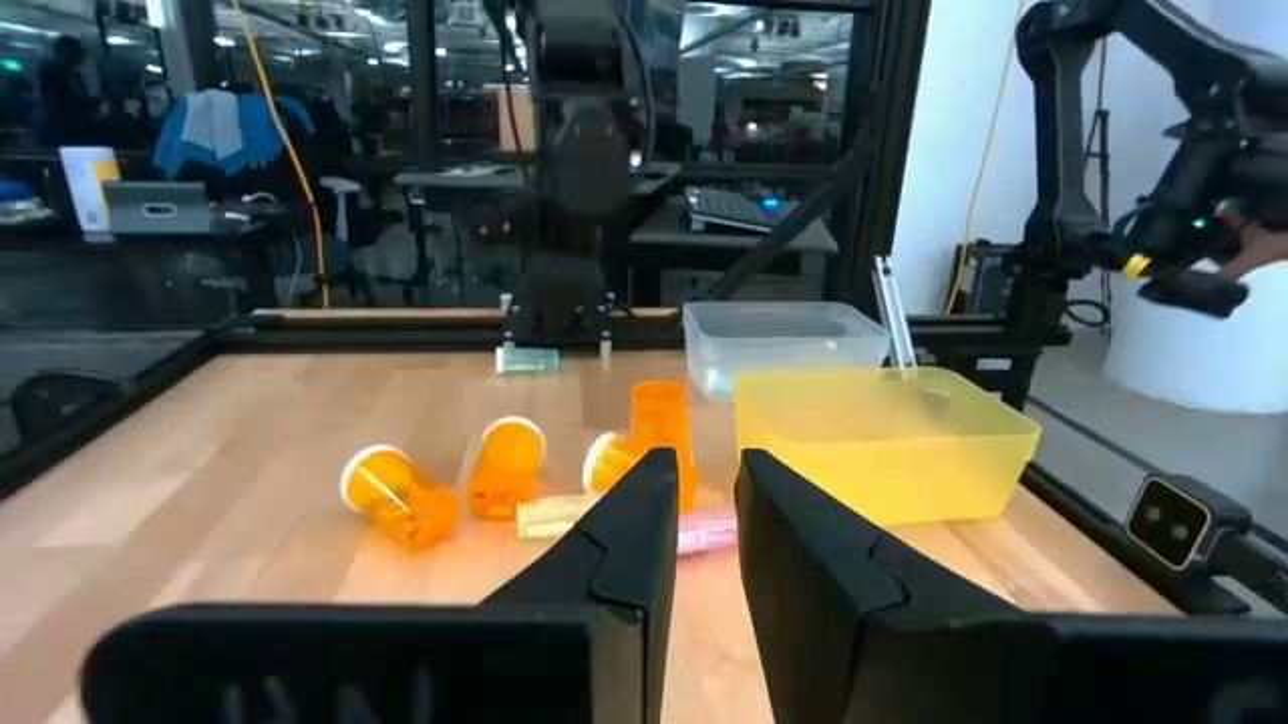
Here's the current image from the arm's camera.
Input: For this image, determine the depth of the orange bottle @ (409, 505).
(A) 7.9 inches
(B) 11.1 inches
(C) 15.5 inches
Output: (C)
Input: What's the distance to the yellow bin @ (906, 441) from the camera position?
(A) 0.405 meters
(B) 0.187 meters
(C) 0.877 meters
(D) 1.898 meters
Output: (A)
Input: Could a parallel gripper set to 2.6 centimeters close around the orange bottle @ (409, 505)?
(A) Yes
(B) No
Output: (B)
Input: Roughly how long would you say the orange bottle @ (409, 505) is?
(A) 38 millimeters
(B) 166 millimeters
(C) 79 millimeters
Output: (C)
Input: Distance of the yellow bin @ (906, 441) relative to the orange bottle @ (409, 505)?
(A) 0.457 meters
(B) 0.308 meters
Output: (B)
